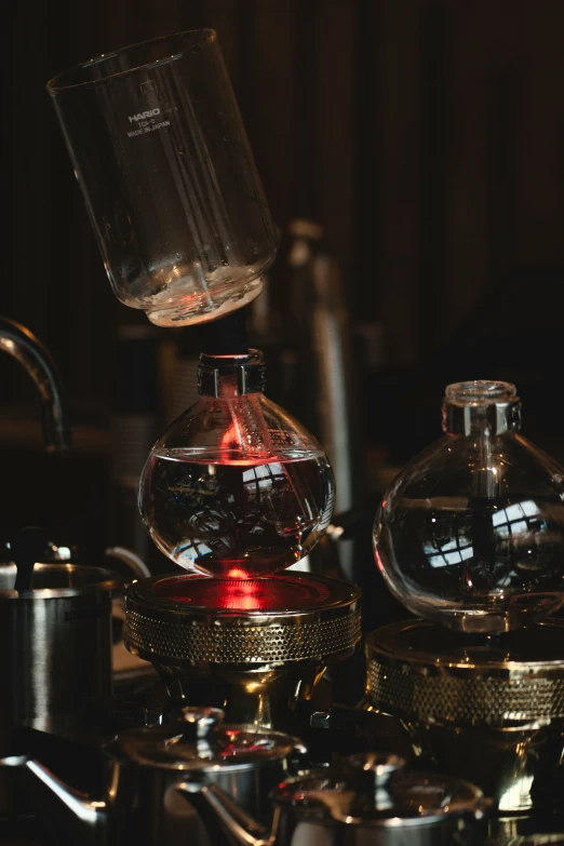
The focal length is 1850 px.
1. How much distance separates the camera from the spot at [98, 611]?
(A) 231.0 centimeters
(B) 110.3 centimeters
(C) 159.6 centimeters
B
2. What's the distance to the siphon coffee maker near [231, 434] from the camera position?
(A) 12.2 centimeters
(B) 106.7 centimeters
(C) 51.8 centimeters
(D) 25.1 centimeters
B
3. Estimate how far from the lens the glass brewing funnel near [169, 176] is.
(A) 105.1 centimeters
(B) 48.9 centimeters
A
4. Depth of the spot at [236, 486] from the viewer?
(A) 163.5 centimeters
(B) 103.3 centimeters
B
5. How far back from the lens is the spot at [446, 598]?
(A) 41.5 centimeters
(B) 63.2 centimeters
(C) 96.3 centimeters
C
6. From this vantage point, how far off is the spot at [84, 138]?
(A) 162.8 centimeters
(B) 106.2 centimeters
B
